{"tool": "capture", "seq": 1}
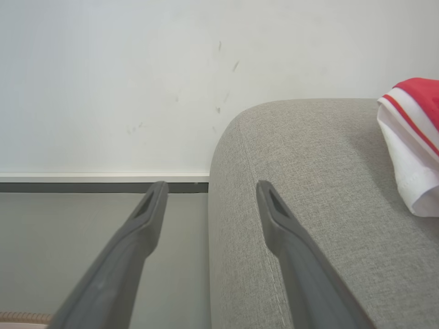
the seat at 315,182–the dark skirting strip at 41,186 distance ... 712 millimetres.
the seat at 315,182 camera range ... 180 millimetres.
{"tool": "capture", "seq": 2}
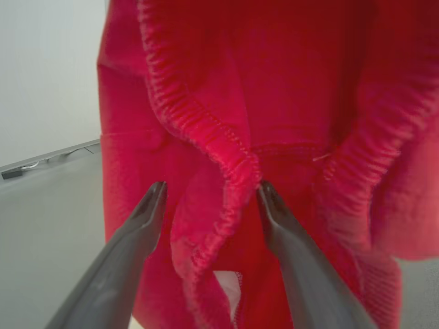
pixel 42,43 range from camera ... 597 millimetres.
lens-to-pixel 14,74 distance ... 569 millimetres.
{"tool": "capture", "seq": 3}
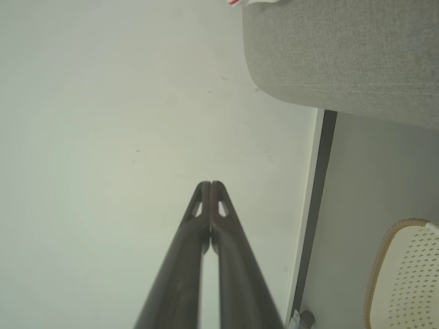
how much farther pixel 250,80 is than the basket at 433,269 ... 238 millimetres.
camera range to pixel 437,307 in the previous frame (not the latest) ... 295 millimetres.
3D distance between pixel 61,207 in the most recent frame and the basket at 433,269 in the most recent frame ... 918 millimetres.
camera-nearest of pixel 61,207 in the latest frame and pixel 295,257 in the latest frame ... Pixel 61,207 in the latest frame.
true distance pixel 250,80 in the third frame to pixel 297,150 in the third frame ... 251 millimetres.
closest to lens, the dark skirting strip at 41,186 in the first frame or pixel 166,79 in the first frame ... Pixel 166,79 in the first frame.
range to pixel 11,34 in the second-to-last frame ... 546 millimetres.
